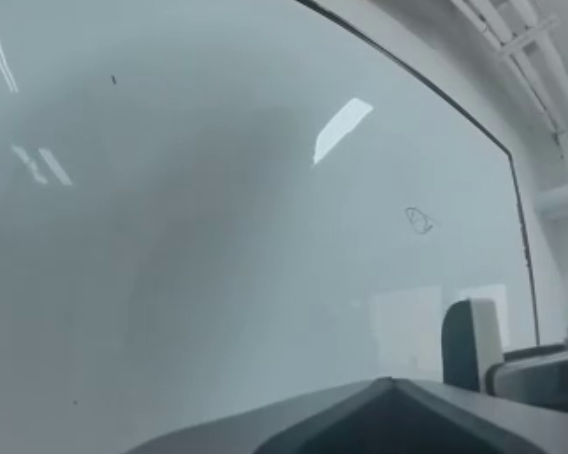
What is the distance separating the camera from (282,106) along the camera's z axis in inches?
11.68

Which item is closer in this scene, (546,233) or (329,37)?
(329,37)

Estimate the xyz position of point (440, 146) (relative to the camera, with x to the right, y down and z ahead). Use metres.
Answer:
(0.261, -0.148, 0.399)

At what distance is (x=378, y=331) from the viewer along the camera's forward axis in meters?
0.259

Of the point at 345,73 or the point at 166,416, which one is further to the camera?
the point at 345,73

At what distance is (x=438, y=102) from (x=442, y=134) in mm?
83

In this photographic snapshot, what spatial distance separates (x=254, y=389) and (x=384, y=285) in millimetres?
171

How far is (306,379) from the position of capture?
222 mm

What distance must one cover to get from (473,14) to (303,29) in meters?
1.319

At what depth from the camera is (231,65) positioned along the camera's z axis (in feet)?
0.940

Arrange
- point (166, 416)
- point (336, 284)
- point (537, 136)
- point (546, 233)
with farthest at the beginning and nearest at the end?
point (537, 136)
point (546, 233)
point (336, 284)
point (166, 416)

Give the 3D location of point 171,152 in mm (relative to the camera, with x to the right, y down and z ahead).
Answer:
(-100, -64, 242)

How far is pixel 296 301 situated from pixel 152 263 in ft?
0.403

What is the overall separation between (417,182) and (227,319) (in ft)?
0.996

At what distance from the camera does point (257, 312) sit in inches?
9.00

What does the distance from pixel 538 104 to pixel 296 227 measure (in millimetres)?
2087

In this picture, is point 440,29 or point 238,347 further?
point 440,29

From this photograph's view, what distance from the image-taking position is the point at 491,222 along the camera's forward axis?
409mm

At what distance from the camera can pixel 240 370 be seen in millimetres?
209

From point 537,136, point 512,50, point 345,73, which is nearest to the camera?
point 345,73

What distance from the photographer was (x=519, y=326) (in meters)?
0.362

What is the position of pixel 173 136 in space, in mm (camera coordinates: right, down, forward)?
(-101, -79, 246)

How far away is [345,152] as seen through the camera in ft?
1.024
